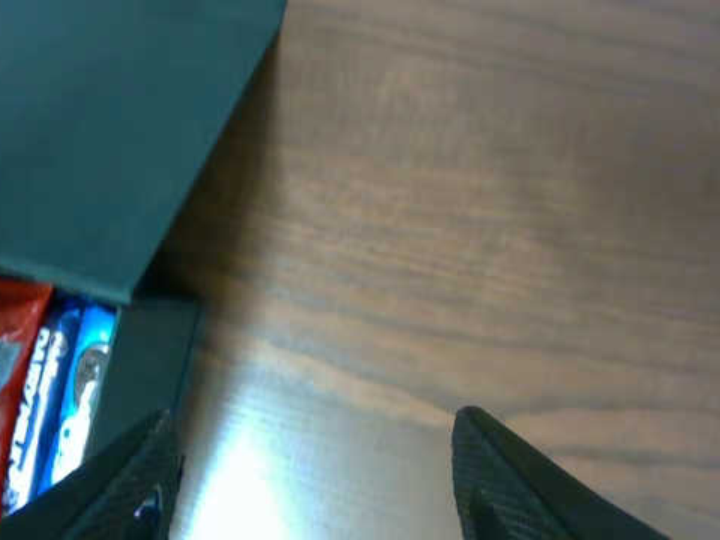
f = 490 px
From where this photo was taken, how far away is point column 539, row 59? 26.2 cm
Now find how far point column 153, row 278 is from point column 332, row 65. 15.8 cm
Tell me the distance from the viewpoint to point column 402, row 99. 26.7 cm
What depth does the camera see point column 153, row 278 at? 27.2 cm
